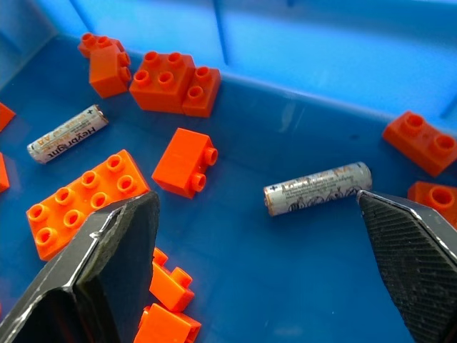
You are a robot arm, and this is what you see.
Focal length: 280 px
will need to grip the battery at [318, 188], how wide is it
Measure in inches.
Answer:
Somewhere near 0.6 inches.
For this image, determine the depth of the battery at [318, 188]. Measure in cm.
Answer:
Roughly 12.4 centimetres from the viewpoint.
